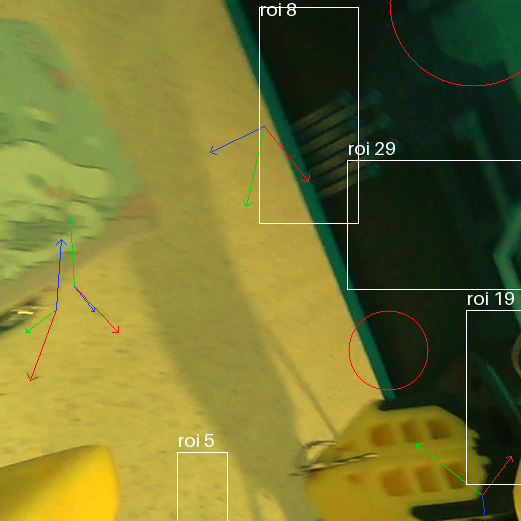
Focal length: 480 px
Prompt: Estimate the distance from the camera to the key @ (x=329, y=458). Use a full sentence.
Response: From the viewpoint of this photo, the key @ (x=329, y=458) is 170 mm away.

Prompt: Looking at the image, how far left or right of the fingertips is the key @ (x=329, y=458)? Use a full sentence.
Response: The left/right gap between the gripper fingers and the key @ (x=329, y=458) measures 5 mm to the right.

